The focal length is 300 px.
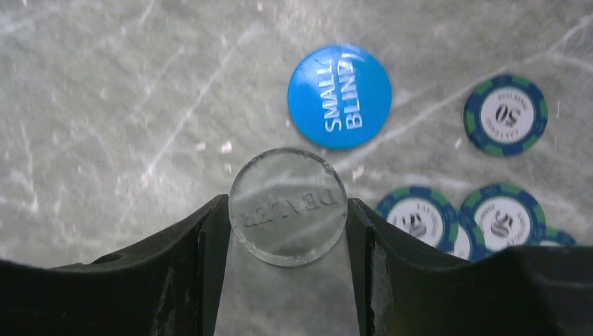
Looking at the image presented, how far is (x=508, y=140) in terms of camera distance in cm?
14.8

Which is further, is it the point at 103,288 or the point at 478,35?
the point at 478,35

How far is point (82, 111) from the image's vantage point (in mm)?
154

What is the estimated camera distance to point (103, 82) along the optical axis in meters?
0.153

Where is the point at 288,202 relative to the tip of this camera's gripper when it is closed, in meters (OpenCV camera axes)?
(-0.001, -0.001, 0.001)

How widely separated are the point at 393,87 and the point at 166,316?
134 mm

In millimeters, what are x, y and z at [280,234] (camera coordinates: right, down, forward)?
(-11, 34, 150)

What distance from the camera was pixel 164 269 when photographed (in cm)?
7.3

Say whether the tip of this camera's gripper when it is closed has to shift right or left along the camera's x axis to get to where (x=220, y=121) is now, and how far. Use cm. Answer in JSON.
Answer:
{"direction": "left", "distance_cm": 3.5}

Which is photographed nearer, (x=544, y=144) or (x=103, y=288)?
(x=103, y=288)

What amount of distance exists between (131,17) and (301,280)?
0.520ft

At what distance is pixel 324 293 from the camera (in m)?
0.155

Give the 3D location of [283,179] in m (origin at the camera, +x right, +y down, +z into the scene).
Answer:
(-0.009, 0.006, 0.151)

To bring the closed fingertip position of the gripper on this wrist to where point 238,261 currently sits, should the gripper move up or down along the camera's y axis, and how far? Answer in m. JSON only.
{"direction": "down", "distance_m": 0.030}

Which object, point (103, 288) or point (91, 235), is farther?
point (91, 235)

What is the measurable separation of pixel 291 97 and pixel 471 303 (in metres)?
0.119

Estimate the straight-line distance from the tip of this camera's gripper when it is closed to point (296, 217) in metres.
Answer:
0.007

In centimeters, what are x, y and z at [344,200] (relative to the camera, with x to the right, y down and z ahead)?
(2.1, 1.7, 15.3)

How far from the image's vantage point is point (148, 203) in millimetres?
155

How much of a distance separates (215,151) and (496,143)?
0.458ft

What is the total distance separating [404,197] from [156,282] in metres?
0.117

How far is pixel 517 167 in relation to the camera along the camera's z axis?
0.494 ft

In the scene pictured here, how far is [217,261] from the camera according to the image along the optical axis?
118 millimetres

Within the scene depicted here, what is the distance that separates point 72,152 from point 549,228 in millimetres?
246

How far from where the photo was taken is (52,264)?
0.157 meters
